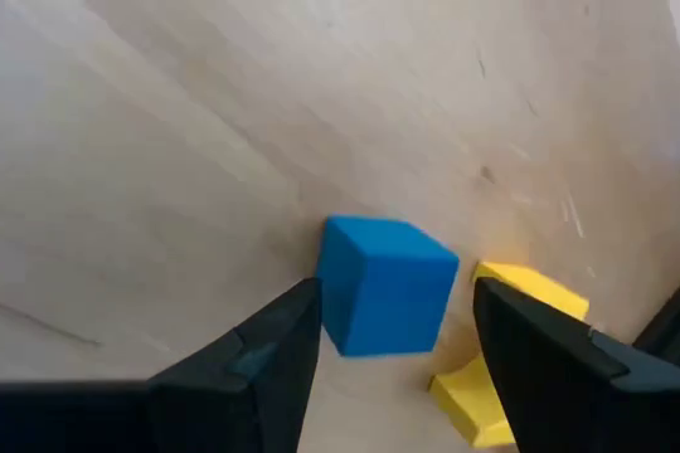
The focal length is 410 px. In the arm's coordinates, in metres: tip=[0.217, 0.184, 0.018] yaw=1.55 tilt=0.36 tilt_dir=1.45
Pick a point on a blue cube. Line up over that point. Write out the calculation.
Blue cube: pixel (387, 283)
Where the gripper would land: (405, 296)
Gap right in the picture ≈ -0.005 m
Gap up in the picture ≈ 0.005 m
Picture right, in the arm's axes = (cos(yaw), sin(yaw)) = (cos(1.55), sin(1.55)) = (0.021, 1.000)
Picture up, in the arm's axes = (-sin(yaw), cos(yaw)) = (-1.000, 0.021)
Move = gap right × picture right + gap up × picture up = -0.005 × (0.021, 1.000) + 0.005 × (-1.000, 0.021) = (-0.005, -0.005) m
Target = tip + move = (0.217, 0.184) + (-0.005, -0.005) = (0.212, 0.179) m
Length of the move = √((-0.005)² + (-0.005)²) = 0.007 m
Already lined up (within 0.02 m)? 0.007 < 0.02, so yes
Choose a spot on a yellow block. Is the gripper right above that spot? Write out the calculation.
Yellow block: pixel (475, 398)
Where the gripper would land: (405, 296)
Gap right in the picture ≈ 0.039 m
Gap up in the picture ≈ -0.063 m
Picture right, in the arm's axes = (cos(yaw), sin(yaw)) = (cos(1.55), sin(1.55)) = (0.021, 1.000)
Picture up, in the arm's axes = (-sin(yaw), cos(yaw)) = (-1.000, 0.021)
Move = gap right × picture right + gap up × picture up = 0.039 × (0.021, 1.000) + (-0.063) × (-1.000, 0.021) = (0.064, 0.038) m
Target = tip + move = (0.217, 0.184) + (0.064, 0.038) = (0.281, 0.222) m
Length of the move = √(0.064² + 0.038²) = 0.074 m
Lined up (within 0.02 m)? 0.074 ≥ 0.02, so no
